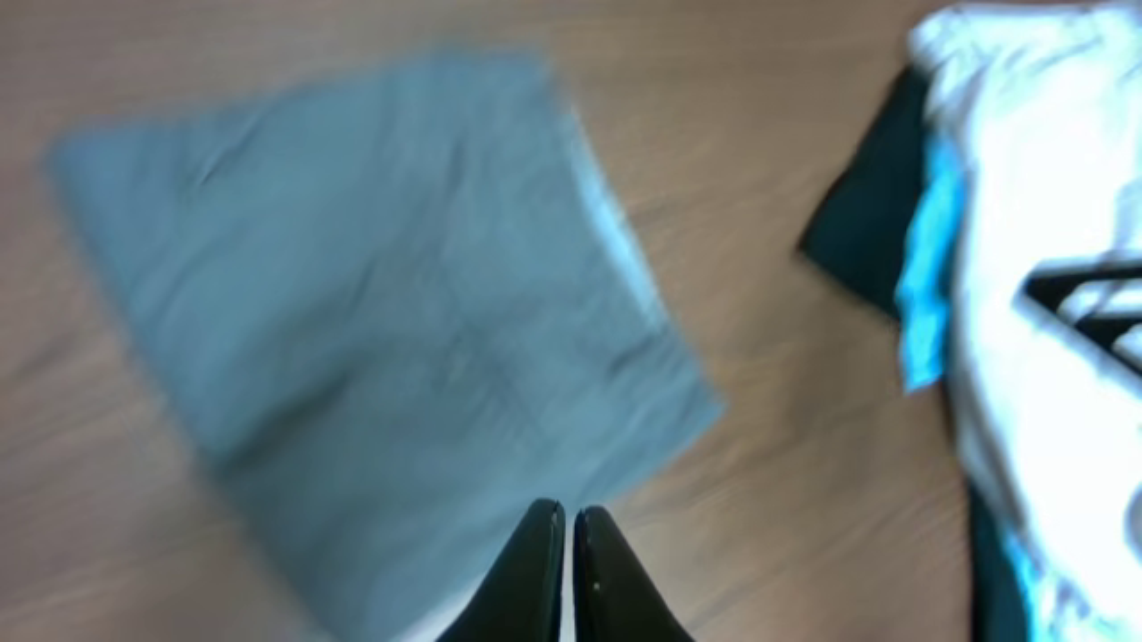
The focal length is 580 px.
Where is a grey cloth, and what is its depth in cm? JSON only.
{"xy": [411, 346], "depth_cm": 34.6}
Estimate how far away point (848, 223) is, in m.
0.451
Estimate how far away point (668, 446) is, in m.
0.402
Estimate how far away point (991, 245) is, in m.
0.448
